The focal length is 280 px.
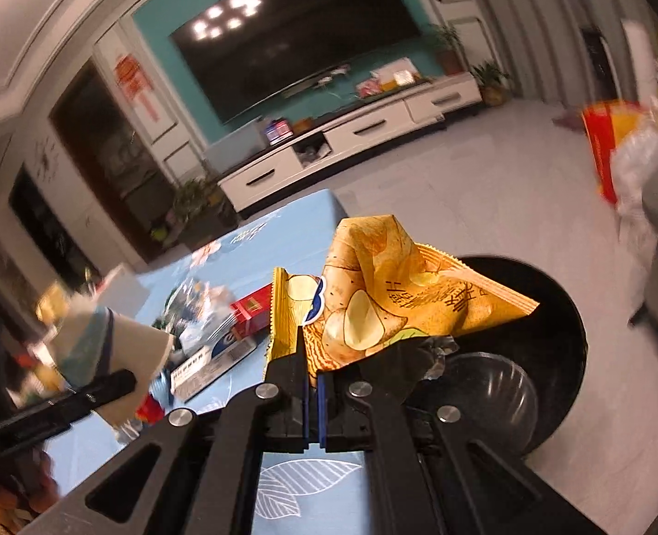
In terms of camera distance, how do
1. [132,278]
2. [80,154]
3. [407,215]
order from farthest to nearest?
[80,154]
[407,215]
[132,278]

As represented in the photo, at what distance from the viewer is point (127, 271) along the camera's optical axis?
2.093ft

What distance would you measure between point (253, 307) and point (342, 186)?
1.520 meters

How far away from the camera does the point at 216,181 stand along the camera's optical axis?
1.919 metres

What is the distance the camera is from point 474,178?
116.8 centimetres

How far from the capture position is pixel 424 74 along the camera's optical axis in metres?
1.743

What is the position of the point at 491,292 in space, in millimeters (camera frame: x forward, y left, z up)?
(115, -74, -11)

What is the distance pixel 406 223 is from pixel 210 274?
84.3cm

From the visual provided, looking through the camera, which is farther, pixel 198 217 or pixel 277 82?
pixel 198 217

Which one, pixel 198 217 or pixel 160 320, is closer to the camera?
pixel 160 320

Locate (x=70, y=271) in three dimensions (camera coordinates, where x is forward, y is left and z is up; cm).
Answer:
(288.3, 378.0, -8.7)

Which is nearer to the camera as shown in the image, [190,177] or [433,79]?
[433,79]

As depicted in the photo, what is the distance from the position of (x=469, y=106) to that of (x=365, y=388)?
2313 mm

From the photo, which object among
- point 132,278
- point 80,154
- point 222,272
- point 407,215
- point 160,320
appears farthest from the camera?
point 80,154

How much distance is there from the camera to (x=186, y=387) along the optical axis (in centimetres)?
31.2

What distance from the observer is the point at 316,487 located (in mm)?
178

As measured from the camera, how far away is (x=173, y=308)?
0.359 metres

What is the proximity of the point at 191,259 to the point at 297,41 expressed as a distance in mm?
1818

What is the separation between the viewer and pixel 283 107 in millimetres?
1882

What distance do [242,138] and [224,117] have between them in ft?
1.041

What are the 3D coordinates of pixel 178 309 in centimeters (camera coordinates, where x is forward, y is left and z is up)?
(35.8, 21.2, -6.0)

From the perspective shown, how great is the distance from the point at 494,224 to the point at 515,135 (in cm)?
90.0

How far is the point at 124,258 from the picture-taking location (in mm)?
2608
